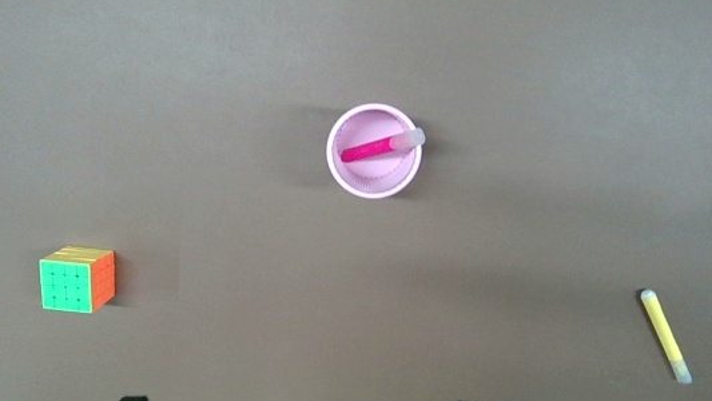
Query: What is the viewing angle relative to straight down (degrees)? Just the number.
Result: 10
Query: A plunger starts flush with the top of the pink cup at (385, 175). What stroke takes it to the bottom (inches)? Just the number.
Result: 3.7
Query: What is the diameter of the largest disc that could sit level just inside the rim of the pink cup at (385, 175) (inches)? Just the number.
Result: 3.2
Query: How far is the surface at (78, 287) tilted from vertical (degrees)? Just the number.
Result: 88
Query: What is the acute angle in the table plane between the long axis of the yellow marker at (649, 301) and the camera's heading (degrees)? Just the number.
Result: 33
